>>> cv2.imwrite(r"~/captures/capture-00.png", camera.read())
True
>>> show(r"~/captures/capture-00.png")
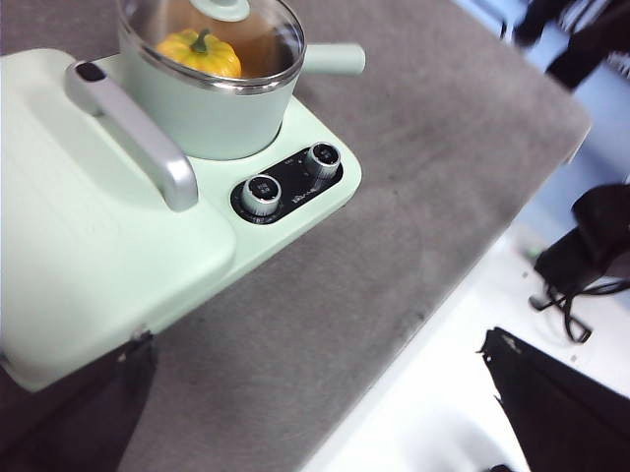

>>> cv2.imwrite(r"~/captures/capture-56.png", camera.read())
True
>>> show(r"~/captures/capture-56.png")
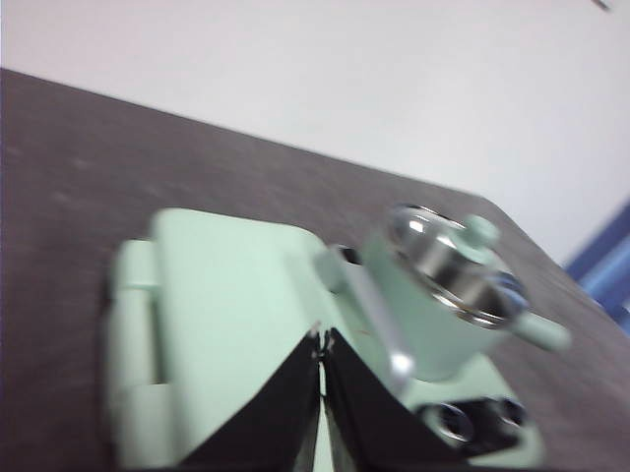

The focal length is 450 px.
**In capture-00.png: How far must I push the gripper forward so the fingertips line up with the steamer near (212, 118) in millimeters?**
approximately 272mm

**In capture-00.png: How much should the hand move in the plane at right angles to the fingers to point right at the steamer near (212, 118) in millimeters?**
left: 91mm and up: 33mm

